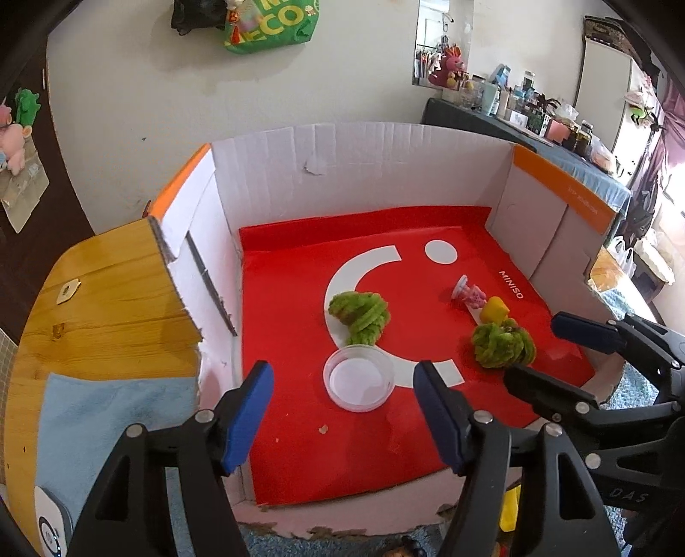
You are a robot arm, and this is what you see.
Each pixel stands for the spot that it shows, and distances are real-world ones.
**Question:** How far from the spot at pixel (288, 513) is the spot at pixel (388, 111)?
**Answer:** Approx. 1337 mm

**Question:** What's the depth to the spot at pixel (388, 111)?
**Answer:** Approx. 984 mm

**Question:** i need the depth for the spot at pixel (288, 513)
**Answer:** Approx. 93 mm

**Question:** Are the camera and the spot at pixel (356, 472) separated by more than 90 mm?
**Answer:** Yes

